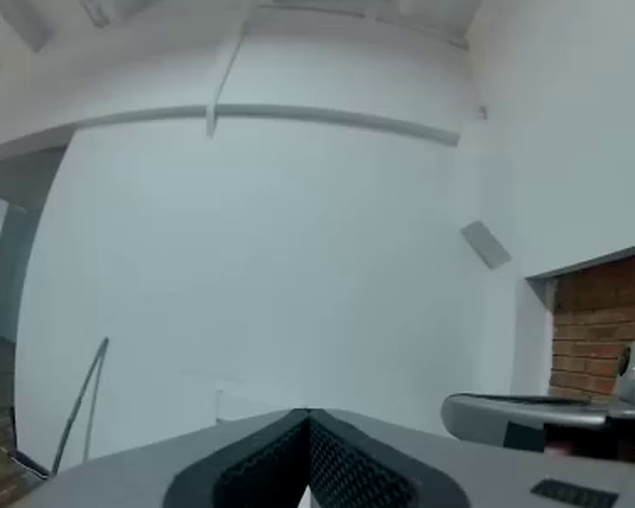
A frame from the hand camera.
What's the depth to pixel [296, 201]?
Answer: 106.5 cm.
Depth of pixel [154, 378] from the viewer?
Answer: 84.0 cm.
Distance of pixel [238, 189] relative to pixel [296, 201]?
Answer: 25.8 cm.
So how far away from us is pixel [117, 265] in this picture?
Answer: 96.2 cm.
For this image, determine the depth of pixel [83, 265].
Answer: 95.5 cm.
